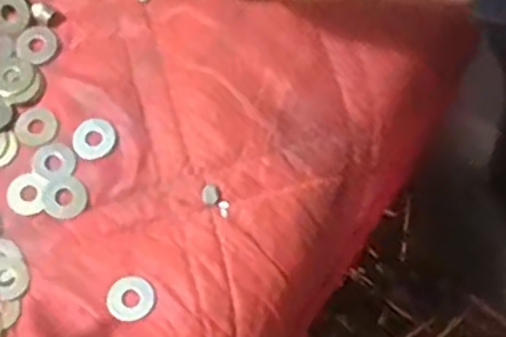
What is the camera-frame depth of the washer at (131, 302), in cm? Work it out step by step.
Edge pixels: (105, 300), (156, 300)
Actual span parallel to the image plane: about 2.4 cm
Apparent span = 156 - 105 = 51 px
Focal length: about 800 px
Depth = focal length * actual span / apparent span = 800 * 2.4 / 51 = 37.6 cm
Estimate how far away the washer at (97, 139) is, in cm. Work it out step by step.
Edge pixels: (71, 139), (117, 139)
Actual span parallel to the image plane: about 2.3 cm
Apparent span = 117 - 71 = 46 px
Depth = focal length * actual span / apparent span = 800 * 2.3 / 46 = 40.0 cm
